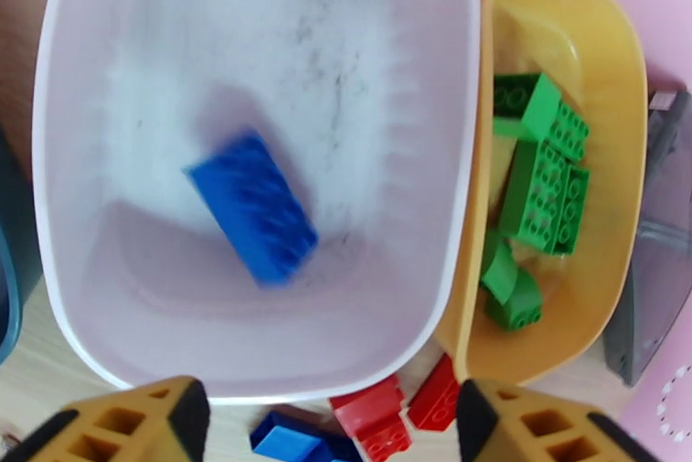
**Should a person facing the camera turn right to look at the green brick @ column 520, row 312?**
No

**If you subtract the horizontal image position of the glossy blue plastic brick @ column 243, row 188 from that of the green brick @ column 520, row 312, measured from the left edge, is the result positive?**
Yes

